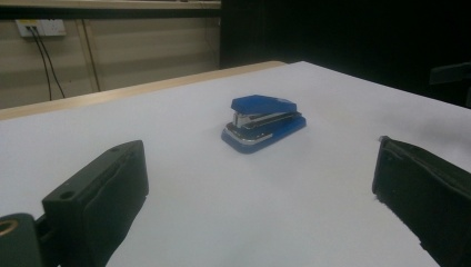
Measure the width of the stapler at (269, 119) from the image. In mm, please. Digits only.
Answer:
68
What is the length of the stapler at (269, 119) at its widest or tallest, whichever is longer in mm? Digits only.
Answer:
110
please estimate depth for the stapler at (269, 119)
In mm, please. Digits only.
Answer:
331
